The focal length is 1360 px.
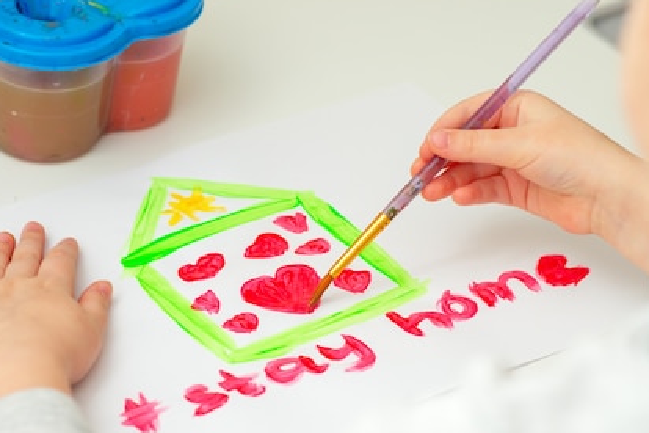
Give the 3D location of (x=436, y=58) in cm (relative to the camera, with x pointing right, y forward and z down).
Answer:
(9, 110, -13)

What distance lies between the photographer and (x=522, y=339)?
2.73ft

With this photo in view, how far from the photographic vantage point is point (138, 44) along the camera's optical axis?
3.16ft

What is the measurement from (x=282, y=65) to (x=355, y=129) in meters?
0.10

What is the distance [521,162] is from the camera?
0.90 metres

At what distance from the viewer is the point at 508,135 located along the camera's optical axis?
0.90m

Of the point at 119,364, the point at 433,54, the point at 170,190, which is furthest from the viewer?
the point at 433,54

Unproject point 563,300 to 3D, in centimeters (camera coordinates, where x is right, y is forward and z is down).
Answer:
(15, 87, 5)

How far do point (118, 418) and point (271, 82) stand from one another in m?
0.39

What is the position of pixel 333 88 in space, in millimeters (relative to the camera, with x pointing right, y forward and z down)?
(7, 1057, -99)

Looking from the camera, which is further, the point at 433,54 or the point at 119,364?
the point at 433,54

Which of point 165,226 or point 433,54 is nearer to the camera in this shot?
point 165,226

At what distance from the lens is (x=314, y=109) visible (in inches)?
40.6

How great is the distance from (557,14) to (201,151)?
0.37 meters

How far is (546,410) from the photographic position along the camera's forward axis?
21.1 inches

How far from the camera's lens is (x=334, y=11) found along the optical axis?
115 centimetres

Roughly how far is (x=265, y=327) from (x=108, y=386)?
0.11 meters

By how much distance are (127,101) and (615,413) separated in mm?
542

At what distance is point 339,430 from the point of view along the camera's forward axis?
754 millimetres

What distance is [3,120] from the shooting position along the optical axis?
3.09 ft

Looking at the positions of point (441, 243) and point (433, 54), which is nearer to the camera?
point (441, 243)

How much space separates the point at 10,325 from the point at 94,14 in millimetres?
256

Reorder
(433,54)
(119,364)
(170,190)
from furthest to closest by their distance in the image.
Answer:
(433,54), (170,190), (119,364)
